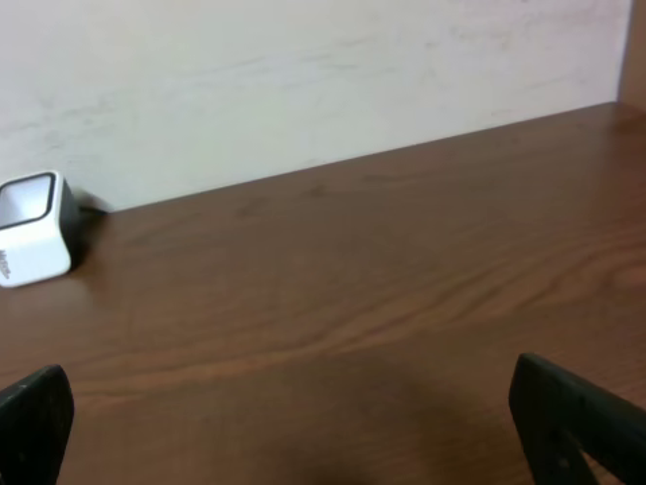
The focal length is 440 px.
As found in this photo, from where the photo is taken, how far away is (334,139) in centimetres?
59.4

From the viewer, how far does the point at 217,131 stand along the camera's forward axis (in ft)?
1.832

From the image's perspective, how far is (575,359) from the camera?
289mm

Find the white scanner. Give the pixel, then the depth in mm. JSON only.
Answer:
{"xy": [27, 231], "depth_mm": 432}

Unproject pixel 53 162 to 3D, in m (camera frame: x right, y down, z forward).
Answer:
(-0.352, -0.105, 0.536)

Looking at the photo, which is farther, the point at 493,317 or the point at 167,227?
the point at 167,227

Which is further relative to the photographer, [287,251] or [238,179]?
[238,179]

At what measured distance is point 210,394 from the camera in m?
0.299

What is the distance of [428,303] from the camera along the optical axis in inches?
13.68

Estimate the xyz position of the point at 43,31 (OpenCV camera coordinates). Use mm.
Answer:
(-320, -242, 467)

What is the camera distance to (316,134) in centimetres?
58.5

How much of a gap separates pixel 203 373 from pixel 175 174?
34.0cm

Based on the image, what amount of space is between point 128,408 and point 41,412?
0.249m

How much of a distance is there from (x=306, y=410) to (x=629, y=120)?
0.557m

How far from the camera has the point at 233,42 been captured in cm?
51.2

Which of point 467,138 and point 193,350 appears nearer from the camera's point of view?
point 193,350

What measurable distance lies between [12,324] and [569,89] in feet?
2.412

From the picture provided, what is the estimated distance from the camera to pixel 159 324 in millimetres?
369
